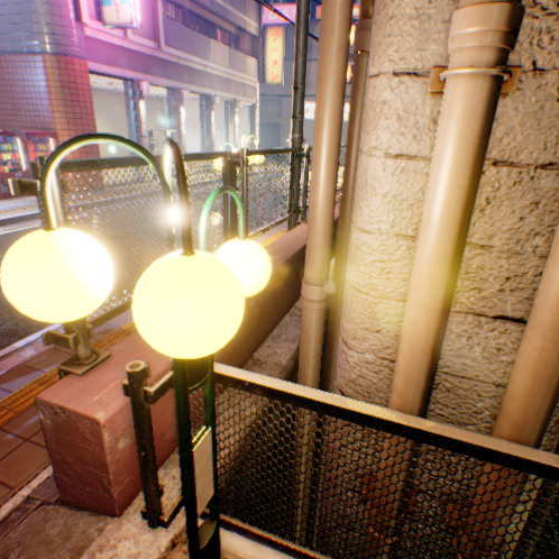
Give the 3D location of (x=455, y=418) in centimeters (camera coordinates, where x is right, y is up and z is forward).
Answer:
(109, -85, 219)

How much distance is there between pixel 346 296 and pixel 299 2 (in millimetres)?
5071

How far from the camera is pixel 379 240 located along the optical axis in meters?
1.99

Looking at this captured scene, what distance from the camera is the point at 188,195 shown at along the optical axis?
86 cm

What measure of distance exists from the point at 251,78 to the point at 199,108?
17.2ft

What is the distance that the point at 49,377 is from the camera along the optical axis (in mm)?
3857

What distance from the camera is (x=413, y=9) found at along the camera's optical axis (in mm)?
1573

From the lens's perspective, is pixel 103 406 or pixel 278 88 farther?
pixel 278 88

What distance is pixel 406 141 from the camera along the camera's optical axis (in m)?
1.77

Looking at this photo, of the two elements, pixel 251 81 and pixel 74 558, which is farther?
pixel 251 81

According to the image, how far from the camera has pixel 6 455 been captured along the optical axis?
9.81ft

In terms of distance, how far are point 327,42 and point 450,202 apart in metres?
1.36

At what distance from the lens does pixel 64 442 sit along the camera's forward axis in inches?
87.8

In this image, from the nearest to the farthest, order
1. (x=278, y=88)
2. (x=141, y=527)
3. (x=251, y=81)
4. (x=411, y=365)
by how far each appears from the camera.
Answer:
(x=411, y=365) < (x=141, y=527) < (x=251, y=81) < (x=278, y=88)

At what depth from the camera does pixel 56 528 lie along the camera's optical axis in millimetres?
2331

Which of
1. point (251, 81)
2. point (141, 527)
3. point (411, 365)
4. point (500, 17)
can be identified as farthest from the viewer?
point (251, 81)

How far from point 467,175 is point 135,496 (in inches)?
105

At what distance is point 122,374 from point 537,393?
7.52ft

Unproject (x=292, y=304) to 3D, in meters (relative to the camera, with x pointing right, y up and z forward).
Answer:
(0.19, -0.34, 4.97)

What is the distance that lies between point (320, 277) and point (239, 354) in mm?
1351

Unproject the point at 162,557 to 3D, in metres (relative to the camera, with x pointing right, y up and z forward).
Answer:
(-0.66, -1.57, 2.10)

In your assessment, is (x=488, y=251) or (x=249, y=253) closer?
(x=249, y=253)

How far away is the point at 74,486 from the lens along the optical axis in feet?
7.78
